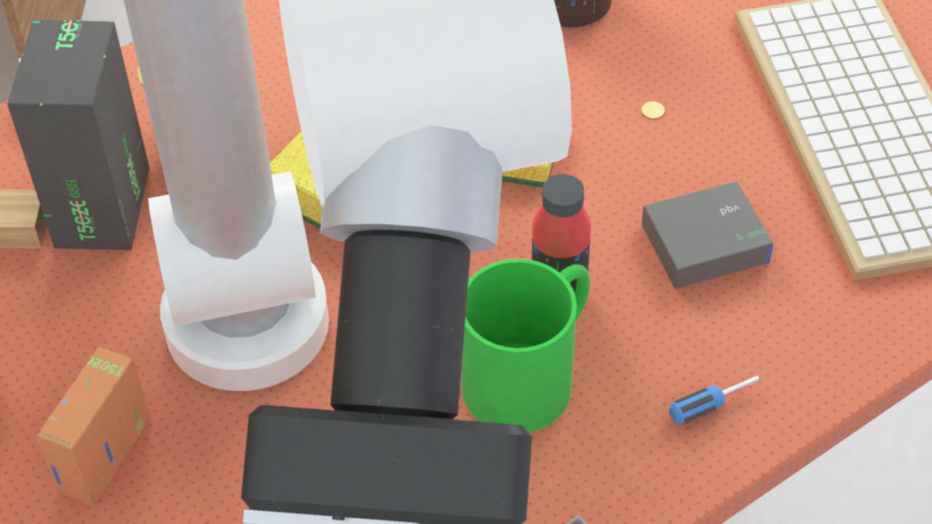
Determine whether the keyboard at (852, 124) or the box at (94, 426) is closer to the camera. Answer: the box
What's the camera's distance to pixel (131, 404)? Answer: roughly 119 cm
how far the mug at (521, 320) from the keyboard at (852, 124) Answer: roughly 35 cm
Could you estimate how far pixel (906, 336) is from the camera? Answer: roughly 126 cm
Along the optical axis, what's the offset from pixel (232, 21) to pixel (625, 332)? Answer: roughly 25 cm
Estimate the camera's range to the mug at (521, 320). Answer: roughly 124 cm
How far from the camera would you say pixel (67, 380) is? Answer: roughly 125 cm
